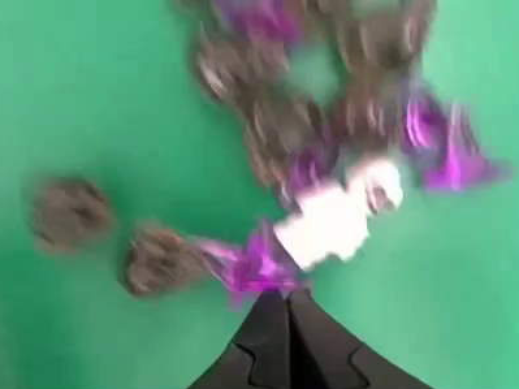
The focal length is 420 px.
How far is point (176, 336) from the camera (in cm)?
13.2
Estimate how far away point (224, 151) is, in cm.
12.1
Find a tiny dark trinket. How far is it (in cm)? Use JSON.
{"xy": [73, 216], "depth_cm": 12.5}
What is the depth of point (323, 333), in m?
0.079
